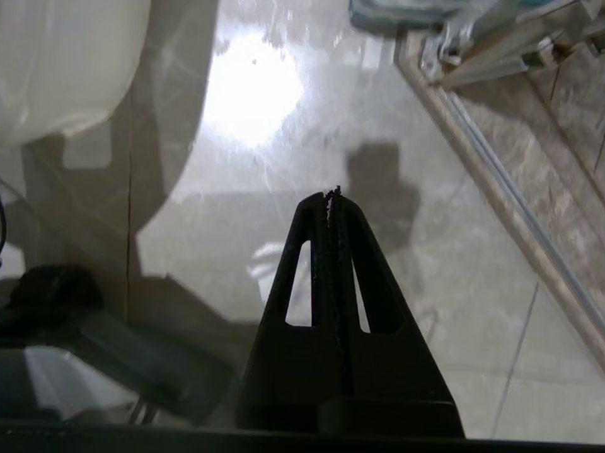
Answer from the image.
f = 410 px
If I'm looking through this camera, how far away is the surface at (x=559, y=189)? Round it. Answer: 0.52m
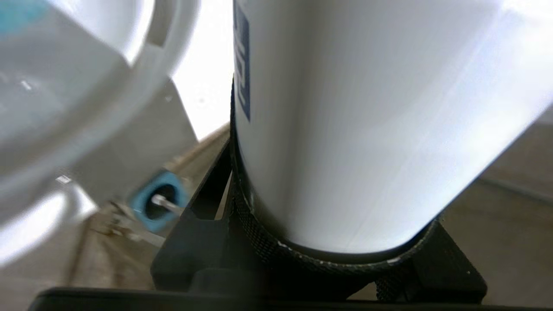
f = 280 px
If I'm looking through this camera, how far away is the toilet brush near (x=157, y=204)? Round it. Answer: 0.55m
